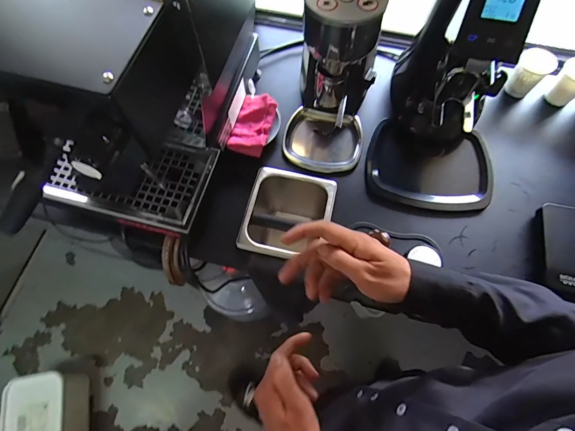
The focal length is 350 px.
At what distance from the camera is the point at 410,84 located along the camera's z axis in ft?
2.174

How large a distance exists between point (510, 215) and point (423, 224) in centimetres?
17.5

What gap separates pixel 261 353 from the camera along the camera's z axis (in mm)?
1416

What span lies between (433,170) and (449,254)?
0.723 ft

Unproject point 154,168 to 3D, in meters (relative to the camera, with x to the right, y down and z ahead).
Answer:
(-0.233, -0.083, 0.609)

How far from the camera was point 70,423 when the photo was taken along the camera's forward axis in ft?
4.214

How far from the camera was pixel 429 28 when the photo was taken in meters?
0.599

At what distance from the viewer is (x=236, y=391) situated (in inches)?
53.50

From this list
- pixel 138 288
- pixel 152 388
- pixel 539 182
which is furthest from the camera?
pixel 138 288

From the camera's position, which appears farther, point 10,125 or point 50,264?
point 50,264

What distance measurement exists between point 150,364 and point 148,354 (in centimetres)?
4.2

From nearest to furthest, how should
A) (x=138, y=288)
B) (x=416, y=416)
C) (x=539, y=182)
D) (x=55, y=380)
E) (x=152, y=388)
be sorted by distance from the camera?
(x=416, y=416), (x=539, y=182), (x=55, y=380), (x=152, y=388), (x=138, y=288)

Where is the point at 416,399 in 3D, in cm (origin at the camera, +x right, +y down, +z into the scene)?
(12.9, 18.3, 34.9)

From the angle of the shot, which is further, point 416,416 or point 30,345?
point 30,345

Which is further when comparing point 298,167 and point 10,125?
point 298,167

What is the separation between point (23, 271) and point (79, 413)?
24.46 inches

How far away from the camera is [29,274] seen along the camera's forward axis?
4.834 ft

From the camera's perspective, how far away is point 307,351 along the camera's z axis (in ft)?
4.682

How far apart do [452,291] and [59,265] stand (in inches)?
64.24

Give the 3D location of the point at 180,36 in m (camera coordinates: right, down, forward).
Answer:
(-0.125, -0.209, 0.406)

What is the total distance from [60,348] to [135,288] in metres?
0.365

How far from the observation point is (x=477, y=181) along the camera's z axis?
0.709 m

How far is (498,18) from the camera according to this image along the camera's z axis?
47.7 centimetres
